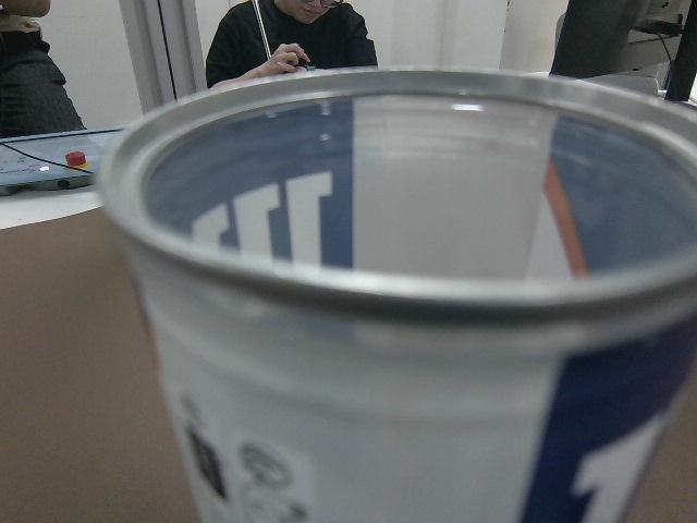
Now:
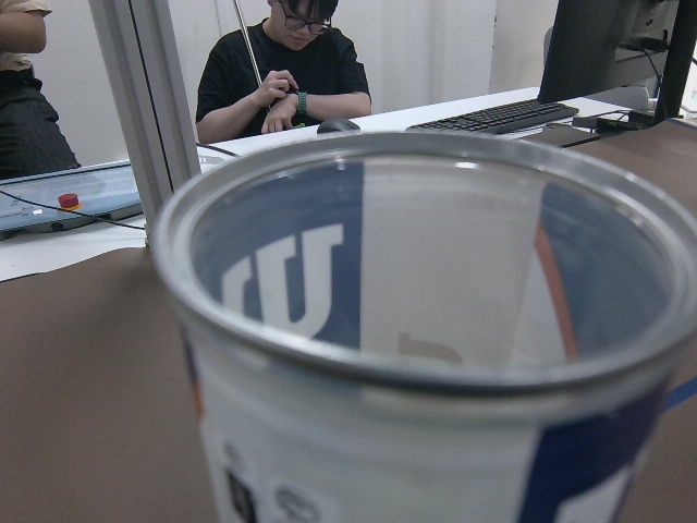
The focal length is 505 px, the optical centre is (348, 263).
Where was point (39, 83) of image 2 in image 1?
[47, 46]
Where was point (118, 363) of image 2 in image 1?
[126, 304]
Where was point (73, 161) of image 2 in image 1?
[79, 125]
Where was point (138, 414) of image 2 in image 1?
[147, 350]
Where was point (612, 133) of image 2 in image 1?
hidden
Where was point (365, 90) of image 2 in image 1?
[374, 65]
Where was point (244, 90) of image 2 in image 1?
[253, 63]
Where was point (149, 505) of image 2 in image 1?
[157, 430]
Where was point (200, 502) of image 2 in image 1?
hidden
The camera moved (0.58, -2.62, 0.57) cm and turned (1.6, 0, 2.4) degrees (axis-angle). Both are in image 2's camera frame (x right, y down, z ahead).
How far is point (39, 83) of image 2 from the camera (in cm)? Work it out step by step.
Match in image 1: (47, 46)
Lens distortion: small
Without the rotation = (47, 46) rotated by (-1.6, 0, -2.4) degrees = (42, 75)
Disparity in y = 75 − 83 = -8 px, too small to triangulate
Estimated depth ≈ 140.5 cm
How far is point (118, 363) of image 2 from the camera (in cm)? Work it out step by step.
Match in image 1: (126, 304)
Lens distortion: small
Without the rotation = (126, 304) rotated by (-1.6, 0, -2.4) degrees = (128, 328)
Disparity in y = 328 − 363 = -35 px
Pixels from centre = 328 − 263 = 65 px
Depth = (focal length × move down − pixels from centre × move ahead) ÷ disparity = (505 × (-2.62) − 65 × 0.57) ÷ (-35) = (-1323.1 − 37.05) ÷ (-35) = -1360.15 ÷ (-35) = 38.9 cm
